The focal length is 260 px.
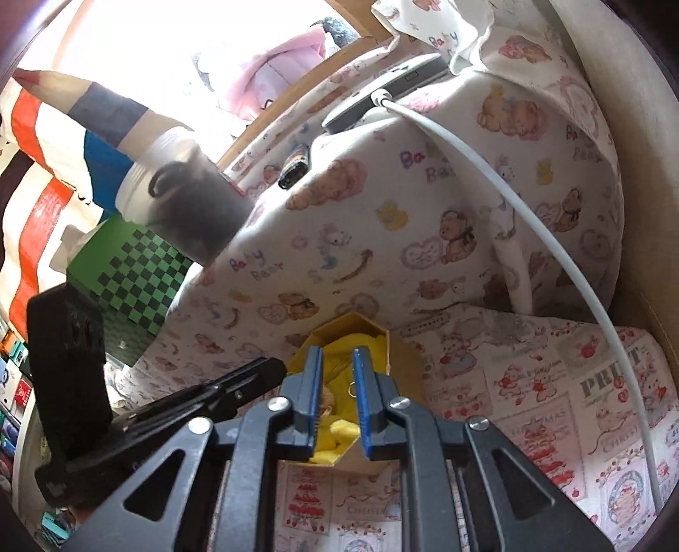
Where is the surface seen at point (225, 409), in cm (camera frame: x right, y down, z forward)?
(-5.4, 5.8, 10.6)

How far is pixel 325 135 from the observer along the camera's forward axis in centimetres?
16.6

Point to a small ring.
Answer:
(352, 386)

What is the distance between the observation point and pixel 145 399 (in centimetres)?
49.0

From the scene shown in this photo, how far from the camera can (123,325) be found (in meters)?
0.210

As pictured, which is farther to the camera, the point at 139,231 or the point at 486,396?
the point at 139,231

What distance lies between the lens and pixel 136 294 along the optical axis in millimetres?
218

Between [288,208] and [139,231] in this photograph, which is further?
[139,231]

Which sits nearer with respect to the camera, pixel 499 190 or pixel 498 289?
pixel 499 190

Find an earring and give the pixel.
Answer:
[326,399]

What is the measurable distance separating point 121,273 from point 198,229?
132 millimetres

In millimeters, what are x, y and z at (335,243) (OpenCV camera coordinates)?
(-1, -26, 153)

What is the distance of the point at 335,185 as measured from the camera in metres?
0.131

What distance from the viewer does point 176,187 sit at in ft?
0.518

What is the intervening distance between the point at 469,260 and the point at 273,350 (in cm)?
19.9

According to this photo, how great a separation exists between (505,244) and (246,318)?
0.209 m

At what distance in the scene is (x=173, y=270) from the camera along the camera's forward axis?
0.899 ft

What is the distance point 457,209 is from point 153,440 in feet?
0.648

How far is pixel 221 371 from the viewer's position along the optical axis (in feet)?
1.002
